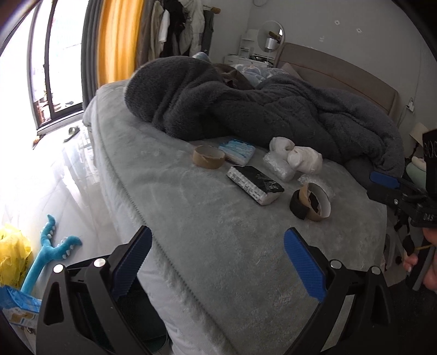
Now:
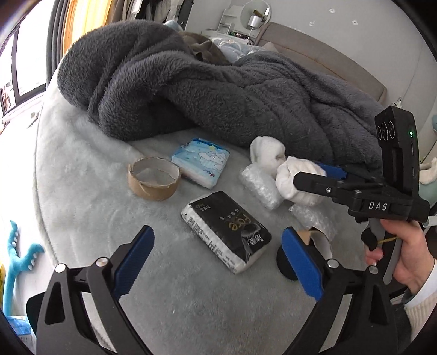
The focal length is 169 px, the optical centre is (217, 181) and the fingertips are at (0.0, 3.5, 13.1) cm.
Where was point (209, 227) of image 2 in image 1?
[244, 176]
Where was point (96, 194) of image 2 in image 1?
[169, 164]
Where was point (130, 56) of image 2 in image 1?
[184, 83]
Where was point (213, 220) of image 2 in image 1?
[246, 174]
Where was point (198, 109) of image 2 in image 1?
[233, 118]
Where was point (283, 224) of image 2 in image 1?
[293, 189]
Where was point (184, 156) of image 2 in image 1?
[226, 147]
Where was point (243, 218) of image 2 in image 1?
[265, 177]
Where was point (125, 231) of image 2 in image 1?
[192, 181]
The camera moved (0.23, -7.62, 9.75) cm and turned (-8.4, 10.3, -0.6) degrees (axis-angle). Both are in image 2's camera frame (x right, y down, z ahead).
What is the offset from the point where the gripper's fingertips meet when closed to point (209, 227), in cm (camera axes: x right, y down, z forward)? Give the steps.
Match in image 1: (244, 176)
Lens distortion: small
With the camera's turn undone = (244, 176) rotated by (8.4, -10.3, 0.6) degrees = (214, 151)
Parallax in y = 151 - 227 = -76 px
Pixels from centre = 151 - 181 = -30 px
Depth = (focal length · move down - pixels from centre · move ahead) / parallax = (169 · (-7.62) - (-30) · 9.75) / (-76) = (-1287.78 - (-292.5)) / (-76) = -995.28 / (-76) = 13.1 cm
Right of the camera = (x - centre x) · depth / focal length = (209 - 217) · 13.1 / 169 = -0.6 cm
Down from the camera = (y - centre y) · depth / focal length = (227 - 181) · 13.1 / 169 = 3.6 cm
Offset = (right, down, depth) - fingertips = (-0.6, 3.6, 13.1) - (0.0, 3.5, 13.1) = (-0.6, 0.1, 0.0) cm
Is that point where the fingertips would close? yes
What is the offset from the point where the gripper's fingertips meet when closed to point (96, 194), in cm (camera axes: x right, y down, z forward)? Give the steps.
Match in image 1: (169, 164)
Lens distortion: significant, but it mostly cancels in the depth
With the camera's turn undone = (169, 164) rotated by (8.4, -10.3, 0.6) degrees = (132, 135)
Parallax in y = 135 - 194 = -59 px
Pixels from centre = 135 - 181 = -46 px
Depth = (focal length · move down - pixels from centre · move ahead) / parallax = (169 · (-7.62) - (-46) · 9.75) / (-59) = (-1287.78 - (-448.5)) / (-59) = -839.28 / (-59) = 14.2 cm
Right of the camera ≈ -12.6 cm
Down from the camera ≈ 1.4 cm
Offset = (right, down, depth) - fingertips = (-12.6, 1.4, 14.2) - (0.0, 3.5, 13.1) = (-12.6, -2.1, 1.1) cm
Is that point where the fingertips would close? no
